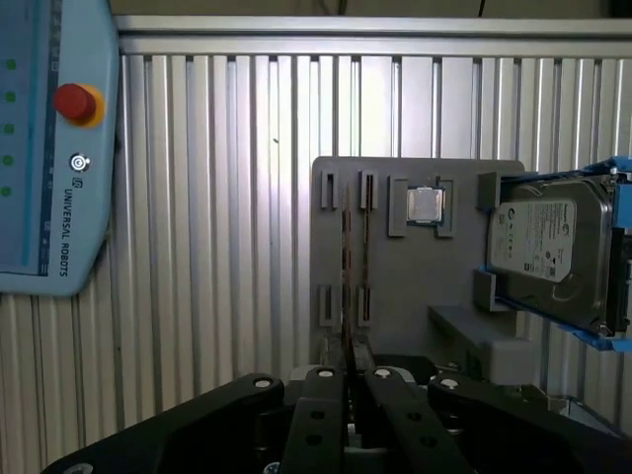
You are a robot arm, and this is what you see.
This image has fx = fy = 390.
Input: Which object, the spot at (x=596, y=212) or the spot at (x=443, y=285), has more distance to the camera?
Output: the spot at (x=443, y=285)
Input: Where along the depth axis is the pale blue teach pendant at (x=49, y=197), counting from the camera? A rough figure will do.
Output: 35 centimetres
Input: The spot at (x=331, y=212) further away than the spot at (x=607, y=248)? Return a boolean.
Output: true
Input: What's the z-distance of the spot at (x=278, y=268) from the camera? A rough figure will do.
Output: 39 centimetres
Input: So how far away from us is the spot at (x=43, y=73) in this picture? A rough figure will do.
Output: 34 centimetres
Input: Depth estimate for the spot at (x=256, y=342), please. A rough figure will do.
Output: 39 centimetres
Input: For the log: distance between the spot at (x=331, y=212) and the pale blue teach pendant at (x=49, y=197)? A rough figure will do.
Output: 25 centimetres
Input: In three-dimensional space, how far apart are the spot at (x=596, y=212) and the spot at (x=278, y=268)? A rough figure will do.
Output: 26 centimetres
